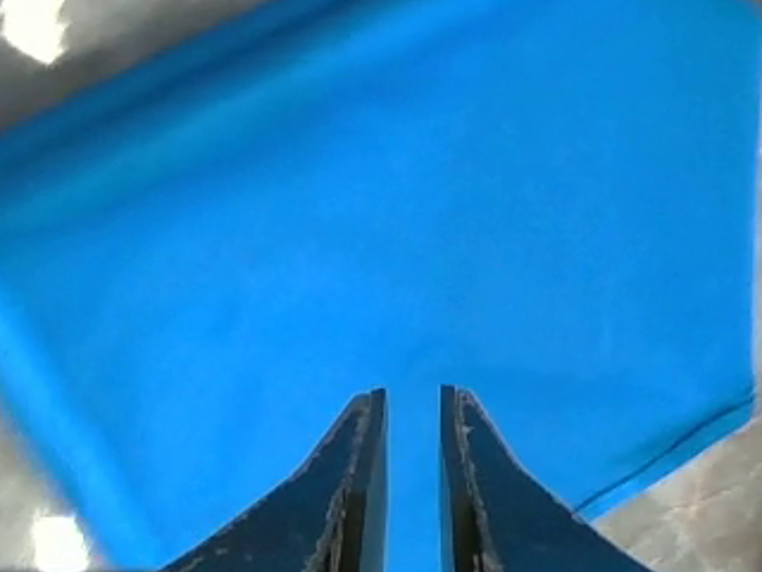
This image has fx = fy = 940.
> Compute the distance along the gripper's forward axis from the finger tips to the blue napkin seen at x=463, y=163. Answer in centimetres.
10.2
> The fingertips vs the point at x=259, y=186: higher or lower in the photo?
lower
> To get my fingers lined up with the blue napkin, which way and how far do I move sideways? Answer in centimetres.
right: 1.3
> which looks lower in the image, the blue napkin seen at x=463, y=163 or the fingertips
the fingertips
